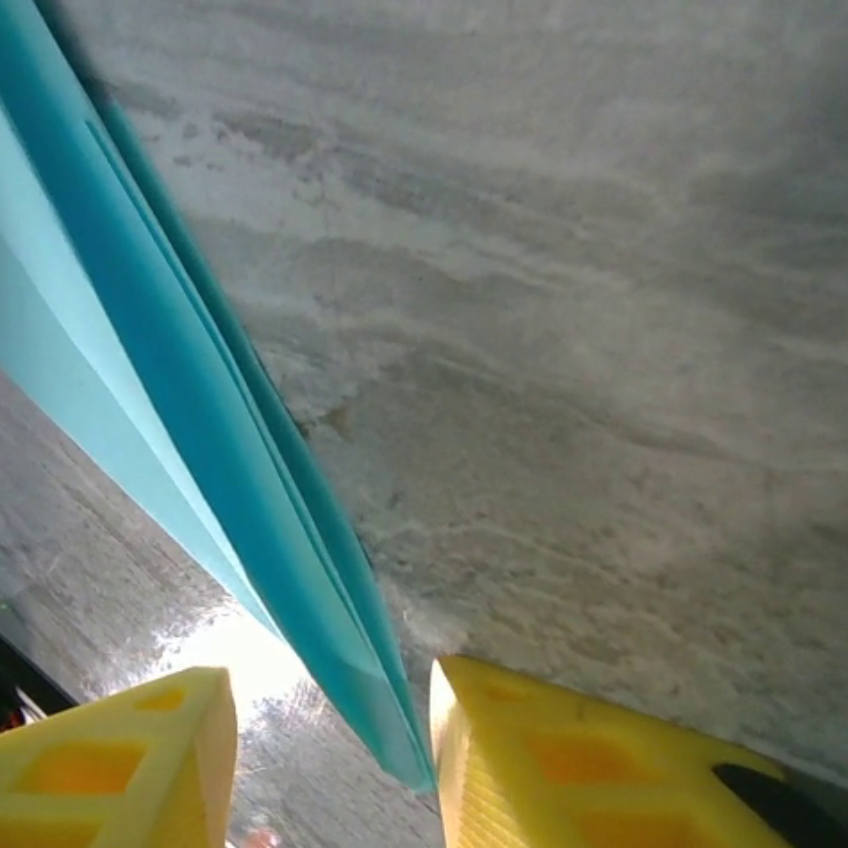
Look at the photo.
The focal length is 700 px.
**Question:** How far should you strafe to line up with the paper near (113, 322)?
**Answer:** 0.03 metres to the left, roughly.

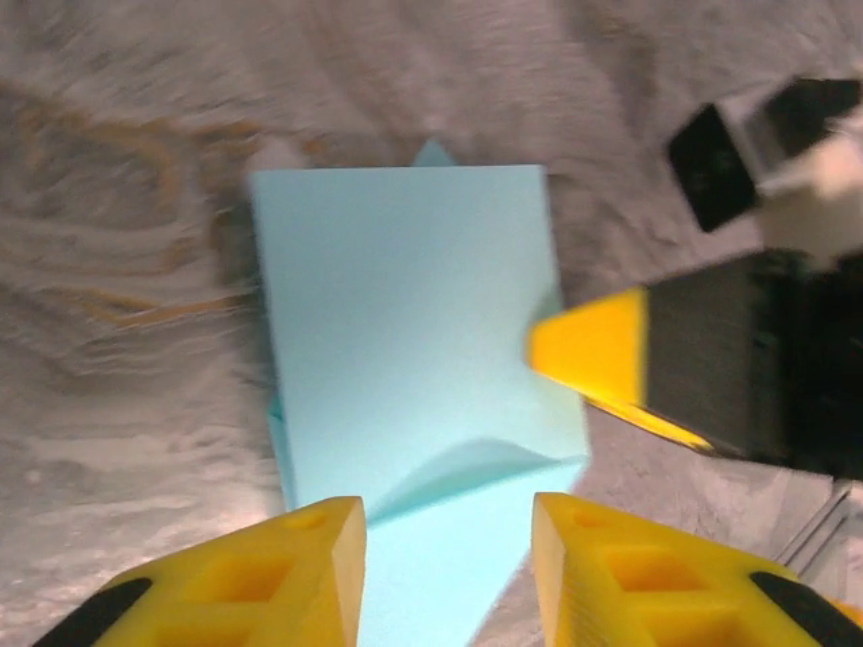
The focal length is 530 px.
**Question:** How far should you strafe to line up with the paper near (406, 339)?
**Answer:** 0.01 metres to the left, roughly.

